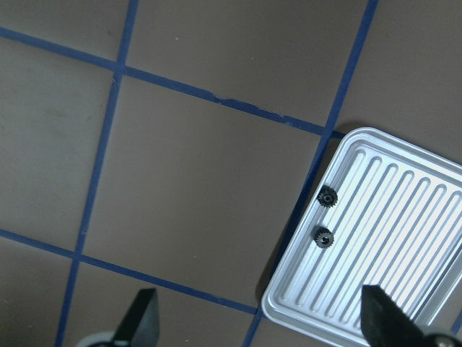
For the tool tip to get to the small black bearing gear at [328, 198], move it 9.5 cm to the right, 0.6 cm up and 21.9 cm forward.
